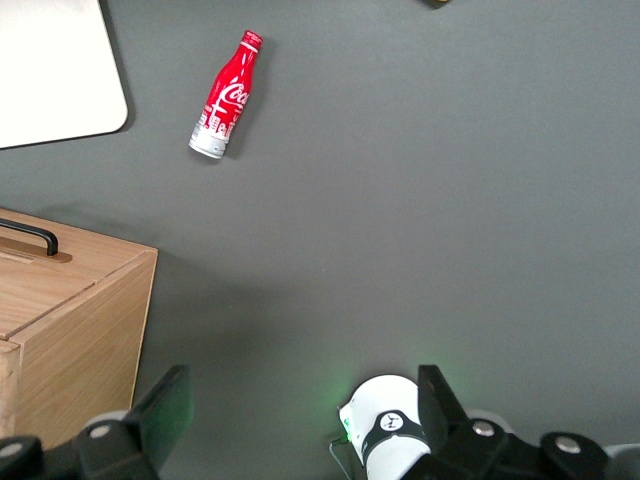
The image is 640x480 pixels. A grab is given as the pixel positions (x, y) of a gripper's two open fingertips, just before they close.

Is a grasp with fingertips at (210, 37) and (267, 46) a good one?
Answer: No

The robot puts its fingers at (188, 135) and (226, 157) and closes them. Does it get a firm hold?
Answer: No

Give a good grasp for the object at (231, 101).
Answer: [[208, 84], [251, 108]]

